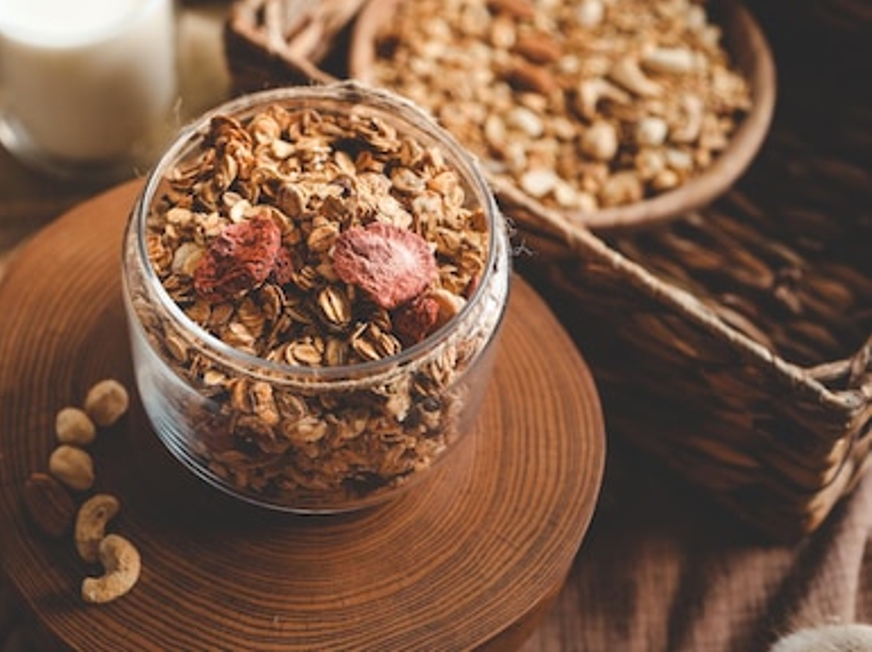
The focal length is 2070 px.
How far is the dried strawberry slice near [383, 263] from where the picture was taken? I'd estimate 60.0 centimeters.
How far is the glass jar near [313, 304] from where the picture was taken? I'd estimate 60.9 centimeters.
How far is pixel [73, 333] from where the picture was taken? I'd estimate 69.5 centimeters.
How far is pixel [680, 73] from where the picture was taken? I'd estimate 78.2 centimeters.
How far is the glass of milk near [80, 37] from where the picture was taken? I'd estimate 79.9 centimeters.
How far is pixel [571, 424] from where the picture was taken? I'd estimate 67.3 centimeters.
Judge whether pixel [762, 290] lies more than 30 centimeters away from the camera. yes
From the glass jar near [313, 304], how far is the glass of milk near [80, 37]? roughly 22.4 centimeters
